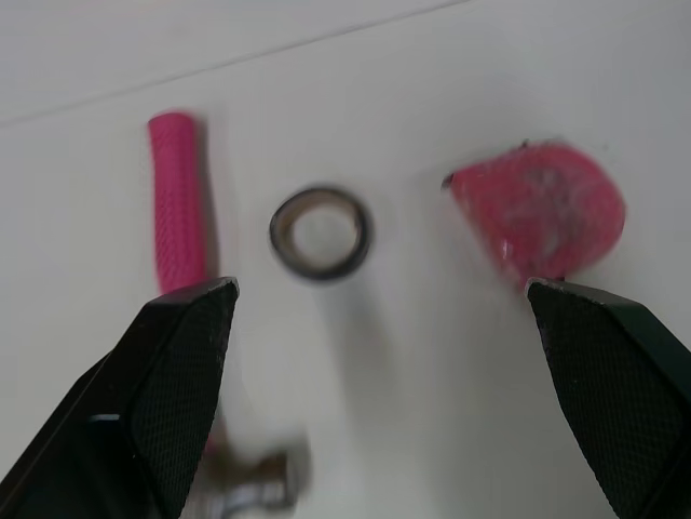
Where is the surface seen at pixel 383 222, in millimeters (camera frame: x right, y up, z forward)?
(17, 16, 189)

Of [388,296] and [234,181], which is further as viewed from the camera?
[234,181]

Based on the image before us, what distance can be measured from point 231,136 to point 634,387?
19.8cm

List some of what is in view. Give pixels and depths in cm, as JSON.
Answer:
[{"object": "tape measure", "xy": [540, 211], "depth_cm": 17.0}, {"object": "tape roll", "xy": [321, 231], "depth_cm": 18.9}, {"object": "hammer", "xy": [178, 199], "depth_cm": 18.7}]

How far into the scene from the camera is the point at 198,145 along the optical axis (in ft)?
0.694

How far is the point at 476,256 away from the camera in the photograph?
18.0 centimetres

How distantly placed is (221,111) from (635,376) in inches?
8.38

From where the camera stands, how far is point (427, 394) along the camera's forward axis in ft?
0.520

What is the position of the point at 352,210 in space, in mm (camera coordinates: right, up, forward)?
(3, 22, 191)

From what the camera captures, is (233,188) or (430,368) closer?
(430,368)

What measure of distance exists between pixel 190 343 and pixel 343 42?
0.211 m

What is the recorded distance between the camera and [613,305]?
7.4 centimetres

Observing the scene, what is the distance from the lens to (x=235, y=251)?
0.190 metres

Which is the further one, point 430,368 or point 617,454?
point 430,368

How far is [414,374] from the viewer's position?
163mm

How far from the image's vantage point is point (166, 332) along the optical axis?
0.066m

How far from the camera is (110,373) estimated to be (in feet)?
0.197

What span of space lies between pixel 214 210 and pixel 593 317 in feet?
0.540
